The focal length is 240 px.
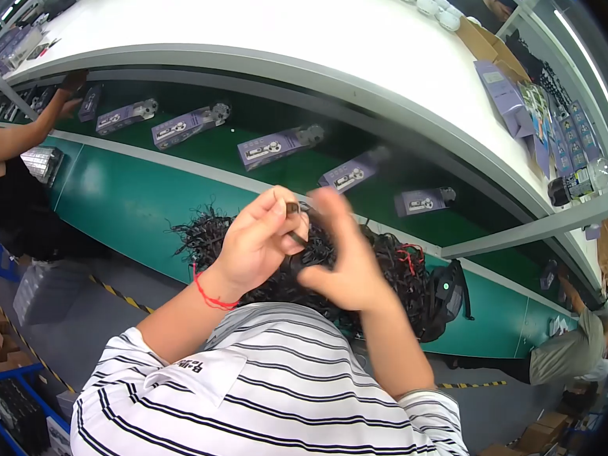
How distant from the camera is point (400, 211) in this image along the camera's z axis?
2.608 feet

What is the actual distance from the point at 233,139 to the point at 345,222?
68.3cm

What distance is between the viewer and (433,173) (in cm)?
81.4

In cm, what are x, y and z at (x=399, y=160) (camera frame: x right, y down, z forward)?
(34.4, -23.7, 79.1)

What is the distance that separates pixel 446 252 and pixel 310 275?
76.3 centimetres

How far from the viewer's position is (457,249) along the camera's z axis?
0.79 m

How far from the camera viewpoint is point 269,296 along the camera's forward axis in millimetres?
634

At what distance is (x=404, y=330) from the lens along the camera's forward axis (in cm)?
31.7

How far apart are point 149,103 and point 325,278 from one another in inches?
39.23

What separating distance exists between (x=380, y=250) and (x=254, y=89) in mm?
717

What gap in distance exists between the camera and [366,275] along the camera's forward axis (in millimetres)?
291

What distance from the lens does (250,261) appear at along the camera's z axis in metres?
0.24

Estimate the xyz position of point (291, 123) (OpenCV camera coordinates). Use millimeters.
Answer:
(-42, -398, 860)

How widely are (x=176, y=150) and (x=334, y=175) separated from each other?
1.851 ft

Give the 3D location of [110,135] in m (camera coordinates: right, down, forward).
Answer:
(-0.825, -0.411, 0.741)

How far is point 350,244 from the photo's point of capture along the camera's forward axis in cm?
28.5

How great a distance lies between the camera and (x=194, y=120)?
735 mm
